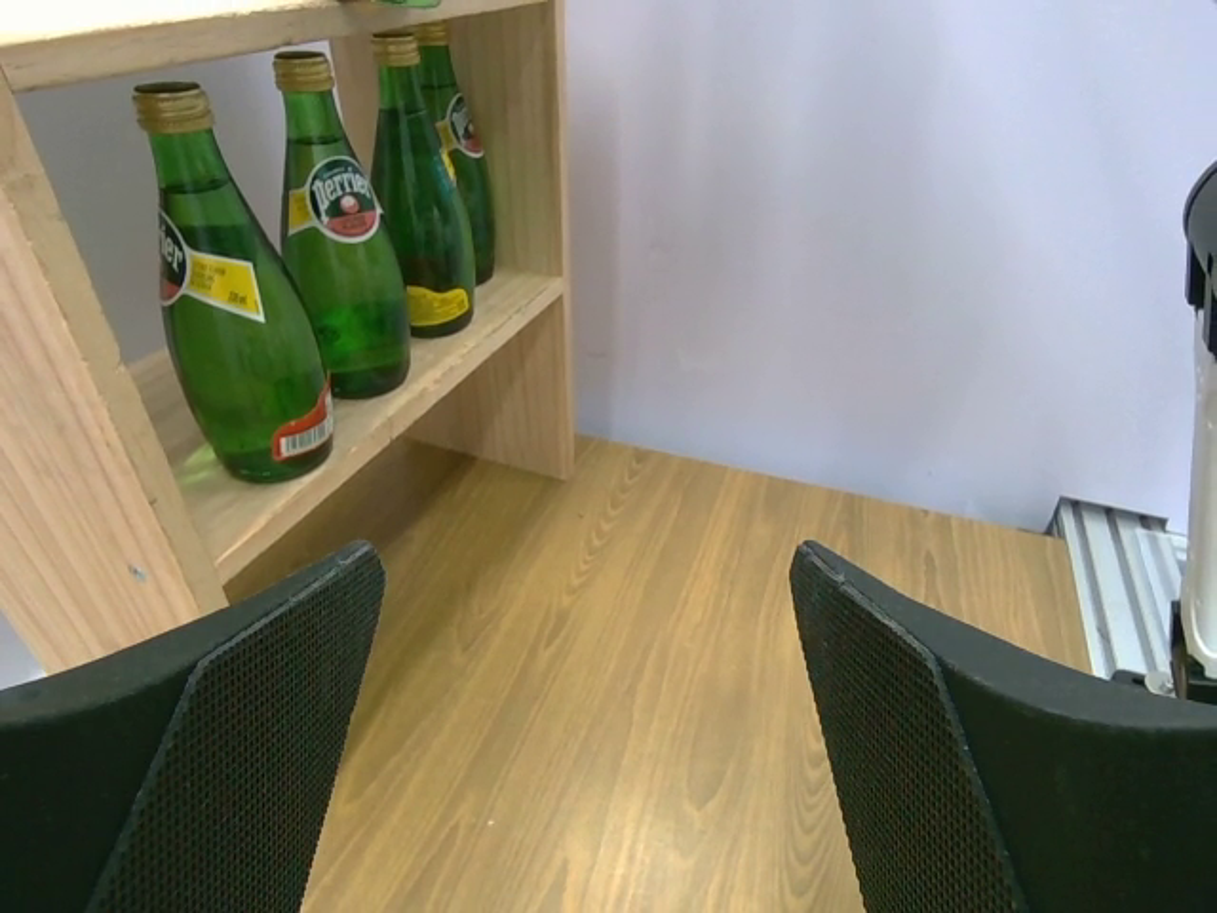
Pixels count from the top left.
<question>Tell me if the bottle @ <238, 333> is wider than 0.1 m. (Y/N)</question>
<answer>N</answer>
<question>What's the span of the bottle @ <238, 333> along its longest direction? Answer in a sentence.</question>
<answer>I'd say 0.184 m.</answer>
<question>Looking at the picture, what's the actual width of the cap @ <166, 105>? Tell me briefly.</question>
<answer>0.019 m, roughly.</answer>
